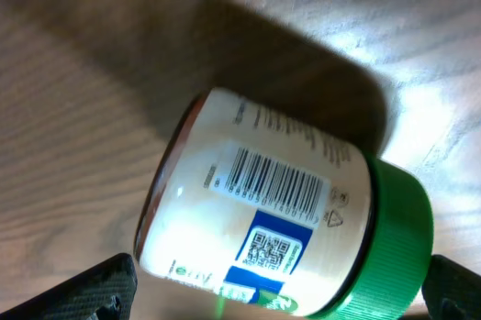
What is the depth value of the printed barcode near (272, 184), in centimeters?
I'd estimate 8.2cm.
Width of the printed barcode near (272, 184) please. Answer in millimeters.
About 14mm, judging by the image.
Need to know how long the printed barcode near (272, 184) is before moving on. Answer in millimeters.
It's 29mm long.
